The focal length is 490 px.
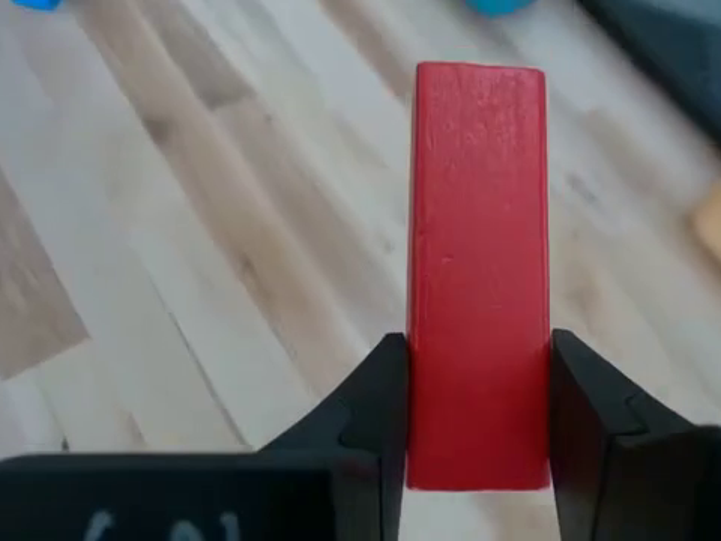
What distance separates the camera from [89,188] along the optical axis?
0.329 m

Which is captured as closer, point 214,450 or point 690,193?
point 214,450

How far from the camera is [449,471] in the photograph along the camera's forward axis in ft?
0.292

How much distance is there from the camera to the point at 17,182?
1.070 feet

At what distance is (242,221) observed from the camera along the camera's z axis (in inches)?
13.04

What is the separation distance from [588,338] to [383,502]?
0.300 meters

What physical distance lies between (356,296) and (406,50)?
230 millimetres

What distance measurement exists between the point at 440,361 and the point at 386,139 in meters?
0.304

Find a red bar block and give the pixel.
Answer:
(479, 226)

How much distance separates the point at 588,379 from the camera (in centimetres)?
7.7

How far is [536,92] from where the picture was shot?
101mm

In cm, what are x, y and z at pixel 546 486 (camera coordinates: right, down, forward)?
(3.0, 3.4, 7.5)

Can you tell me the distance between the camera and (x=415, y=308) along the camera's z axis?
96 mm

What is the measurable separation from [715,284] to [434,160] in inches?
14.28

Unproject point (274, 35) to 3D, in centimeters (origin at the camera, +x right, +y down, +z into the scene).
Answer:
(-6.9, -19.1, 40.3)

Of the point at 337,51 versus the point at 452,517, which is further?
the point at 337,51

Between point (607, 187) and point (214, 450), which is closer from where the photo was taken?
point (214, 450)

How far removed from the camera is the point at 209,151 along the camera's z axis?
35.1 centimetres
